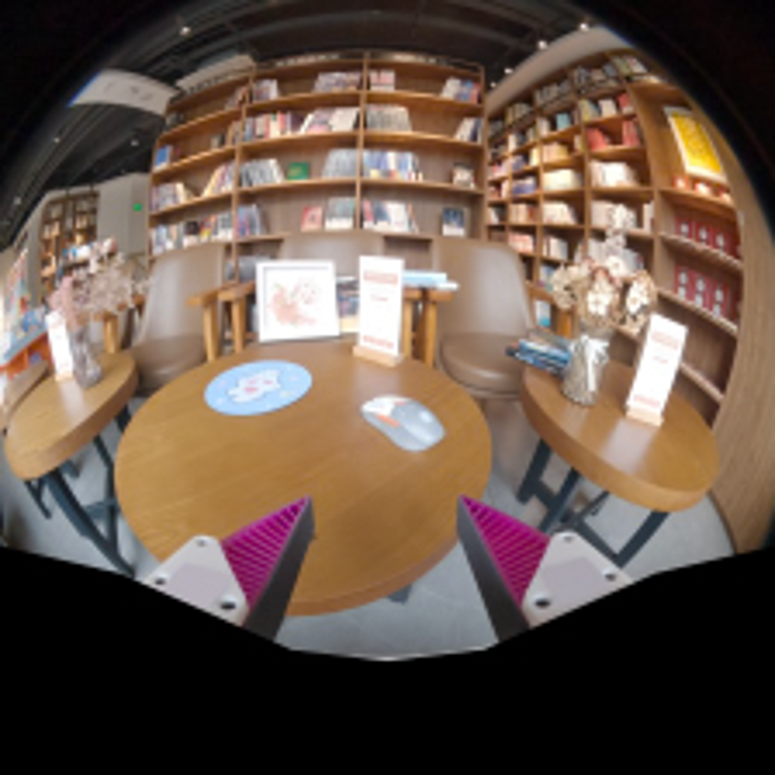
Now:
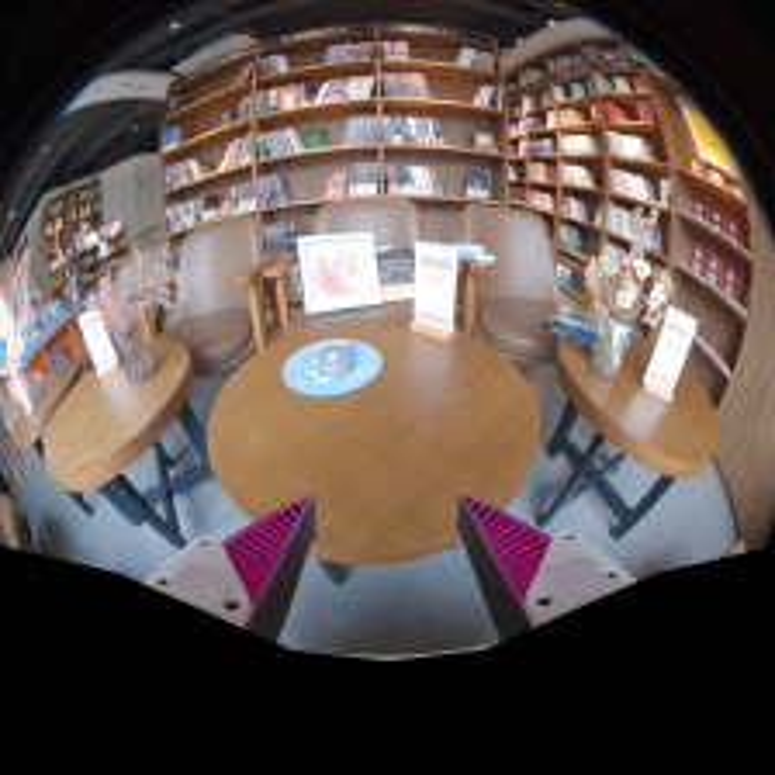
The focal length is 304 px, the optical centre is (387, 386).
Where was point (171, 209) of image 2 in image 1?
[154, 231]
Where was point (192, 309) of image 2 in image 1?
[156, 331]
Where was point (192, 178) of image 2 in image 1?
[177, 201]
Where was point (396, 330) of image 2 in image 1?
[338, 355]
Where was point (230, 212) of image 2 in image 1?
[208, 241]
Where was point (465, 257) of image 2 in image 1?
[425, 285]
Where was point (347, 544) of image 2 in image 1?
hidden
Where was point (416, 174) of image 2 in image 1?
[392, 210]
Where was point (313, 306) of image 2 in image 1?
[266, 333]
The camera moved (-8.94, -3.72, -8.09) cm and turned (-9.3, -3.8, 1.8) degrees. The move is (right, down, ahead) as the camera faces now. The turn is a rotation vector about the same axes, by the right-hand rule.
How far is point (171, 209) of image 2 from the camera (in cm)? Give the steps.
Match in image 1: (154, 231)
Lens distortion: too large to triangulate
Estimated depth: about 159.8 cm
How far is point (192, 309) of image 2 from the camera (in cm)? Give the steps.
Match in image 1: (156, 331)
Lens distortion: too large to triangulate
Estimated depth: about 116.3 cm
